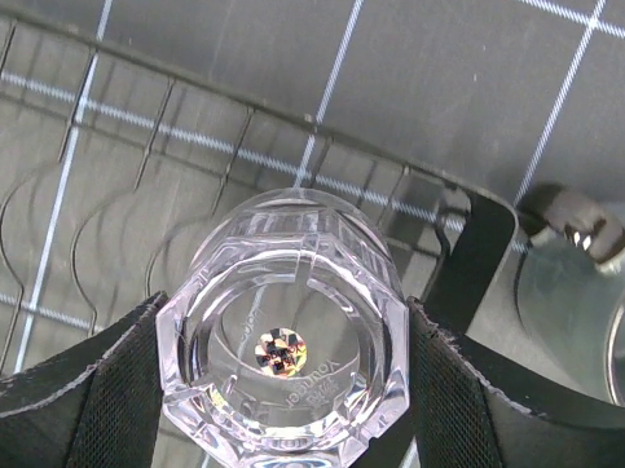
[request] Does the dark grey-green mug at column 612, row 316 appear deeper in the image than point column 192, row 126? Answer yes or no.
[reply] No
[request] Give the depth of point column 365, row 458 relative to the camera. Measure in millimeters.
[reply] 225 mm
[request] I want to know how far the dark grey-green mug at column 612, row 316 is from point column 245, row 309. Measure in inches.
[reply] 5 in
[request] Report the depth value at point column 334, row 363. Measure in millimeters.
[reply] 127 mm
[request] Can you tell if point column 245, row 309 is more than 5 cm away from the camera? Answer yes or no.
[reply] Yes
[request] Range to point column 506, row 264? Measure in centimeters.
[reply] 26 cm
